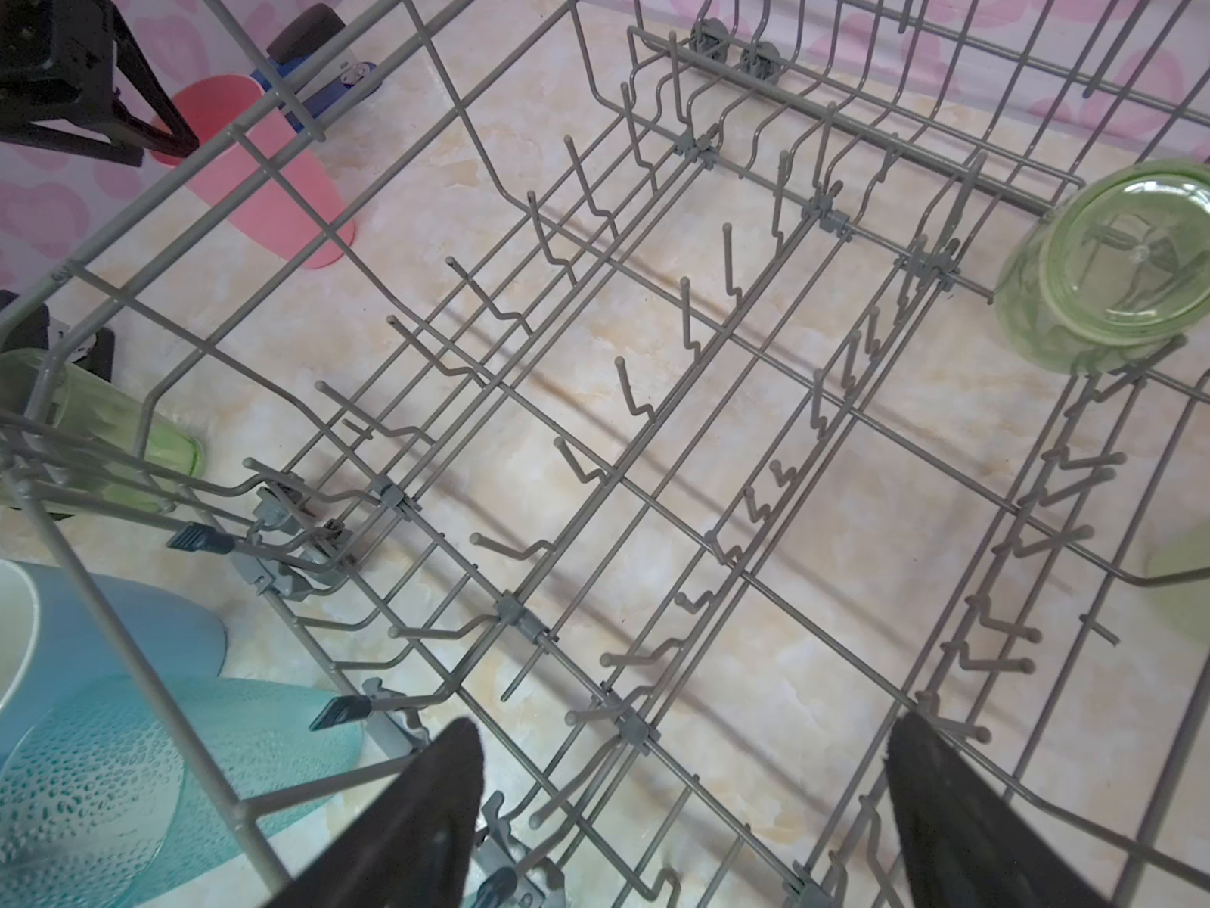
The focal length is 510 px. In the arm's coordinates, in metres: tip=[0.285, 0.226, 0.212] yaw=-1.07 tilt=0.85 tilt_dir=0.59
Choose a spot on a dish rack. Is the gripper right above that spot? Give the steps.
Dish rack: at (665, 149)
Spot straight below the gripper: (711, 698)
Gap right in the image ≈ -0.025 m
Gap up in the image ≈ 0.377 m
Image right, in the arm's axes = (cos(yaw), sin(yaw)) = (cos(-1.07), sin(-1.07)) = (0.480, -0.877)
Image up, in the arm's axes = (-sin(yaw), cos(yaw)) = (0.877, 0.480)
Move = gap right · image right + gap up · image up = -0.025 · (0.480, -0.877) + 0.377 · (0.877, 0.480) = (0.319, 0.203) m
Goal = tip + move = (0.285, 0.226) + (0.319, 0.203) = (0.604, 0.429) m
Distance to move = √(0.319² + 0.203²) = 0.378 m
Lined up (within 0.02 m)? 0.378 ≥ 0.02, so no
